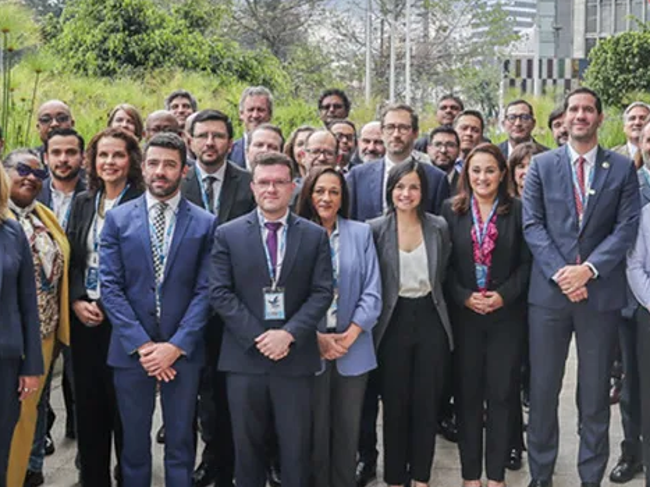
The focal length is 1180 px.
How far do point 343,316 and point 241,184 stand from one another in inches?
52.1

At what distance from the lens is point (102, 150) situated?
635 cm

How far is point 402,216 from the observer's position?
6358 mm

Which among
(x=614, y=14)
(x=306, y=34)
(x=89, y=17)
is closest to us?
(x=89, y=17)

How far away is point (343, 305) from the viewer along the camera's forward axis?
6.14m

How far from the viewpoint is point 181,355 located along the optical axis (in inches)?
232

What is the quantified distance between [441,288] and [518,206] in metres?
0.65

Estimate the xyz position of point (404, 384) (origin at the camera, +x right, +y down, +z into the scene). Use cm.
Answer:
(44, 77, 640)

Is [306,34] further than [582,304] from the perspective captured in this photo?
Yes

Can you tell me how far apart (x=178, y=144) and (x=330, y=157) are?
1181mm

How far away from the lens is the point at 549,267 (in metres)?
6.31

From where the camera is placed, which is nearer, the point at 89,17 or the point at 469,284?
the point at 469,284

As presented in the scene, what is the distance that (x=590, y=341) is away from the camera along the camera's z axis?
6345mm

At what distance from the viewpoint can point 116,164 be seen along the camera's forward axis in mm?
6324

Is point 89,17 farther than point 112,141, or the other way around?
point 89,17

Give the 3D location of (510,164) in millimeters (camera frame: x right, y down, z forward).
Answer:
(1080, -459, 6791)

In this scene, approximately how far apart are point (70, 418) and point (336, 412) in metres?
2.51

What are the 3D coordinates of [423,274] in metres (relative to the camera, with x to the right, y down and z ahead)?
(0.53, 0.17, 6.29)

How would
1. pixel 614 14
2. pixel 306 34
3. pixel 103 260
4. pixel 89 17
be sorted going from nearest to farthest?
pixel 103 260
pixel 89 17
pixel 306 34
pixel 614 14

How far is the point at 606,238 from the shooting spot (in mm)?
6376

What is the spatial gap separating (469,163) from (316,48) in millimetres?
28393

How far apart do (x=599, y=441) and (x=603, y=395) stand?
25 cm

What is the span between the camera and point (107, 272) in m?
5.95
